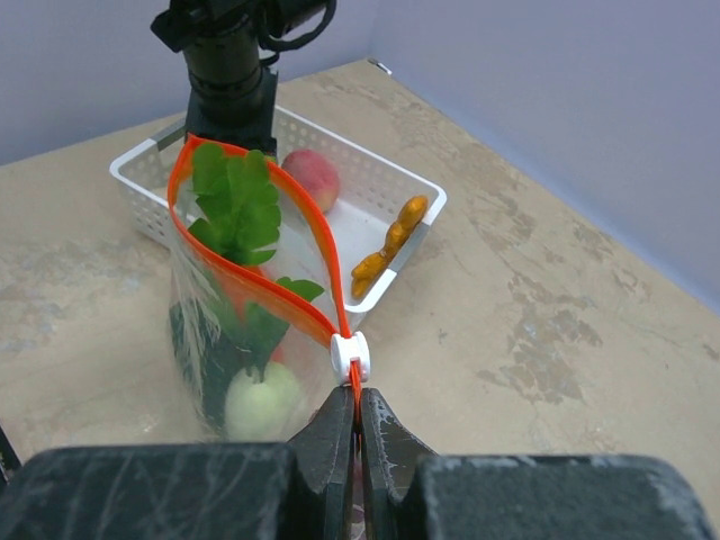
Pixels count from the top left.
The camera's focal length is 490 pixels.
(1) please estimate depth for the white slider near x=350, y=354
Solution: roughly 14.5cm
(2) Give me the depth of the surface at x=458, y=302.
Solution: roughly 56.3cm
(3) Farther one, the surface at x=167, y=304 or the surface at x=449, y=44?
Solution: the surface at x=449, y=44
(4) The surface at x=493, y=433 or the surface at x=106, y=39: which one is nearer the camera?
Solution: the surface at x=493, y=433
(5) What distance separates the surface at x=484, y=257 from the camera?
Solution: roughly 61.6cm
